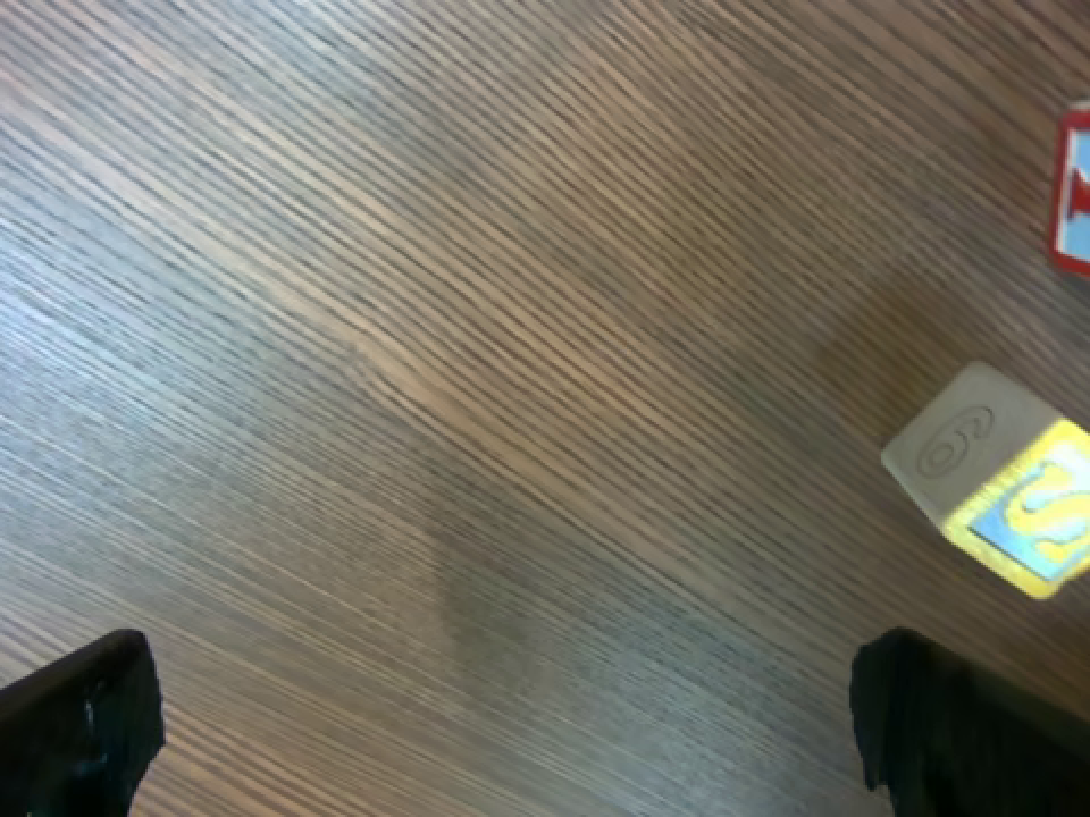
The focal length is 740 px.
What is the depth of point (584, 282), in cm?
15.6
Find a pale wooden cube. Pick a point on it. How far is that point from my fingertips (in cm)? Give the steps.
Where the fingertips would meet: pixel (511, 670), depth ≈ 9.5 cm
Pale wooden cube: pixel (1029, 495), depth ≈ 13.4 cm
Ahead = object depth - fingertip depth = 13.4 - 9.5 = 3.9 cm
Right of the fingertips ≈ 9.5 cm
Down from the fingertips ≈ -1.8 cm
Total distance = sqrt(ahead^2 + right^2 + down^2) = sqrt(3.9^2 + 9.5^2 + (-1.8)^2) = 10.4 cm
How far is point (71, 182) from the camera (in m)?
0.155
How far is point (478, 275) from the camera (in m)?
0.157
